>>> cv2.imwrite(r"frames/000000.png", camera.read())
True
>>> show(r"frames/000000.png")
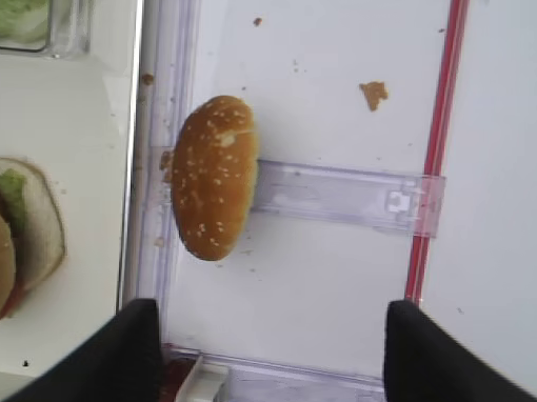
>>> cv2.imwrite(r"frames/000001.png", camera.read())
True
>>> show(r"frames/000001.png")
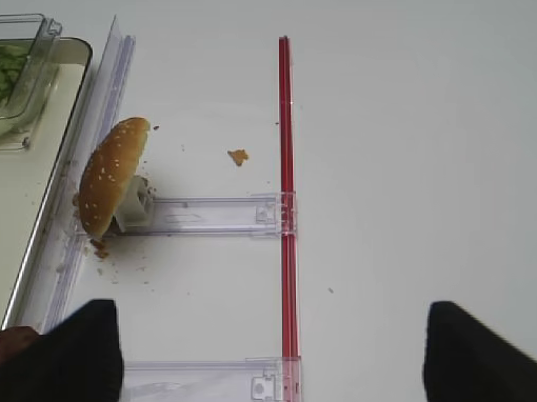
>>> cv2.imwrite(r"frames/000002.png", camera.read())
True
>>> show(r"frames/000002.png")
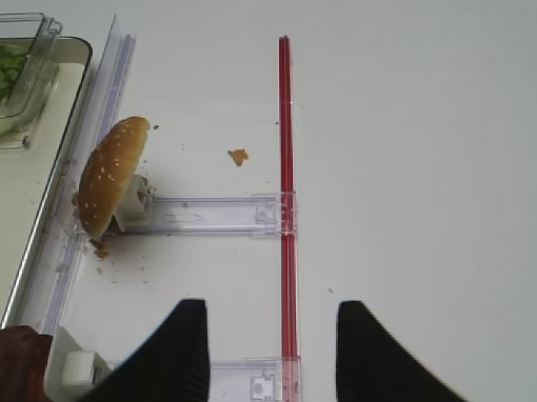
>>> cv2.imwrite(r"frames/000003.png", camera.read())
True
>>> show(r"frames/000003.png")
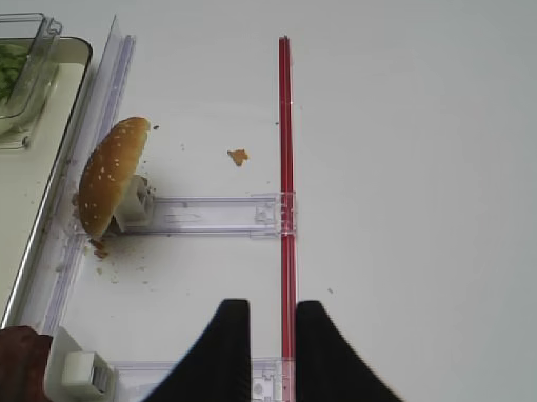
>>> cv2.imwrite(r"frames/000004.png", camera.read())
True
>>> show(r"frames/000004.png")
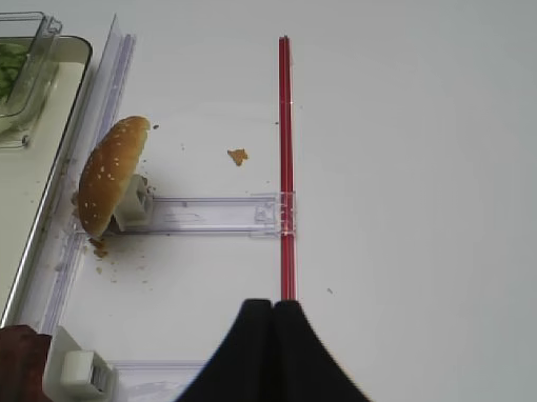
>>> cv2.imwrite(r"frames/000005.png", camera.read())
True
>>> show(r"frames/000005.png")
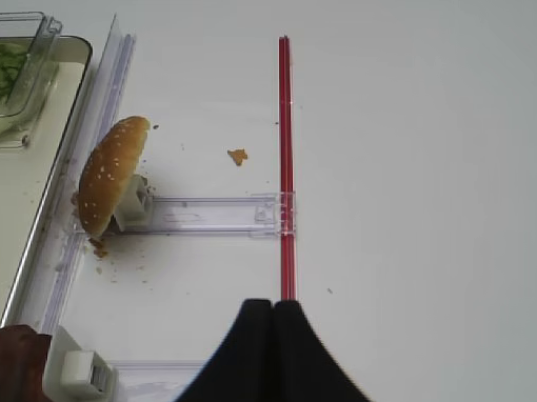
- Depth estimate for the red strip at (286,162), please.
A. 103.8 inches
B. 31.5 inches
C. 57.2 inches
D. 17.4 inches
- D.
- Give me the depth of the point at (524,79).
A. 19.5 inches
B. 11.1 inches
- A.
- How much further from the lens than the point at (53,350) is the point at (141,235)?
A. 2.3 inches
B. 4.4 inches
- B.
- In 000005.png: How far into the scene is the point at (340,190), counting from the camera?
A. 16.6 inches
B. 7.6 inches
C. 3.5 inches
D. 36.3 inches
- A.
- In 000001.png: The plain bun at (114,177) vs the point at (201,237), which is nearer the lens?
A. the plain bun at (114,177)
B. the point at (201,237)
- A.
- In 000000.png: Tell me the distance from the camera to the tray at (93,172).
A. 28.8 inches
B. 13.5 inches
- B.
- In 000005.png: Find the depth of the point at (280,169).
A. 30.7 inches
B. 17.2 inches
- B.
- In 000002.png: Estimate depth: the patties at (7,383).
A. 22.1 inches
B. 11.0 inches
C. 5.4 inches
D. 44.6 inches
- B.
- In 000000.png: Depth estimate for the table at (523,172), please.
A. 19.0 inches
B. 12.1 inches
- B.
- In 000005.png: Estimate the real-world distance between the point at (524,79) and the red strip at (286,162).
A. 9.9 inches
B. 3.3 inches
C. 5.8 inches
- A.
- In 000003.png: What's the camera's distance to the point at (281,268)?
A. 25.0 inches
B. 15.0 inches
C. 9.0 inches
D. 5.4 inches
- B.
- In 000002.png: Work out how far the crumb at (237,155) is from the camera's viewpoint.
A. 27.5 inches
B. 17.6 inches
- B.
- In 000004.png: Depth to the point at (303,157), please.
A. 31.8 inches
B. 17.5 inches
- B.
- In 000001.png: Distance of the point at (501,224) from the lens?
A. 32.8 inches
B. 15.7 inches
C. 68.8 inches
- B.
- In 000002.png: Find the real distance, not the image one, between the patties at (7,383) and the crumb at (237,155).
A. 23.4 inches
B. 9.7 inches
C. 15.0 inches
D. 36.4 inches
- B.
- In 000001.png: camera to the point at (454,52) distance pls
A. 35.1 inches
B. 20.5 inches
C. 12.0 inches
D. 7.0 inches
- B.
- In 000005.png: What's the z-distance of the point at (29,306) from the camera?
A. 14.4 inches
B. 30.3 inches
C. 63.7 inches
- A.
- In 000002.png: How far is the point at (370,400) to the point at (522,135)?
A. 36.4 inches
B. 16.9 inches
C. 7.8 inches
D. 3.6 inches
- B.
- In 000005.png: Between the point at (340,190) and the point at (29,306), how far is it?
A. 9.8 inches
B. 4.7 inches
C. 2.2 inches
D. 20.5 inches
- A.
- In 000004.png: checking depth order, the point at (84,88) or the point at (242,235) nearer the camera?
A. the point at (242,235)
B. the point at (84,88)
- A.
